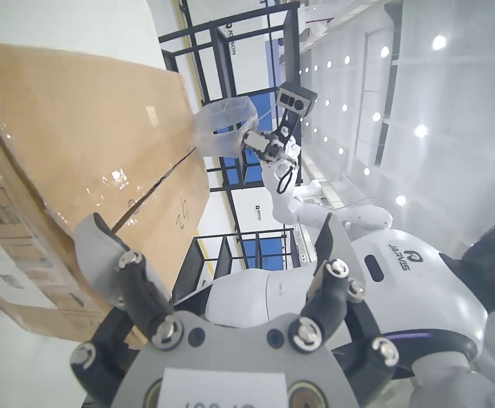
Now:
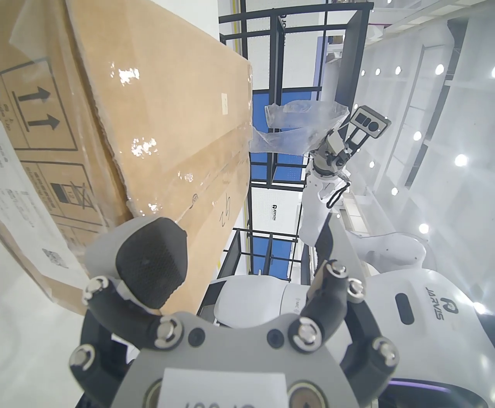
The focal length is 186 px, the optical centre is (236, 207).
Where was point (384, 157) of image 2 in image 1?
[351, 142]
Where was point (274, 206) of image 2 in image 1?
[257, 207]
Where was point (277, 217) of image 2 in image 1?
[262, 216]
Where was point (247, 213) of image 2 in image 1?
[232, 219]
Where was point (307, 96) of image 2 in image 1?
[264, 98]
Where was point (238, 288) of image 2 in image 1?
[225, 286]
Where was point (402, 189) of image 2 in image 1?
[373, 168]
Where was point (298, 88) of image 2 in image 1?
[254, 92]
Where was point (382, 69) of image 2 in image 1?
[333, 61]
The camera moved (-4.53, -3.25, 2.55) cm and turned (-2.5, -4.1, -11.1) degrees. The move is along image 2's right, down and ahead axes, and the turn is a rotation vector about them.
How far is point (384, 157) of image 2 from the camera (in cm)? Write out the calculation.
Match in image 1: (351, 142)
Lens distortion: too large to triangulate
Depth by eye ~ 433.5 cm
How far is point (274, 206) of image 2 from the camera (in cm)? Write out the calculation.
Match in image 1: (257, 207)
Lens distortion: small
Corrected for the turn = (257, 207) rotated by (2.5, 4.1, 11.1) degrees = (271, 204)
Parallax in x = 271 - 274 = -3 px, too small to triangulate
Depth by eye ~ 356.5 cm
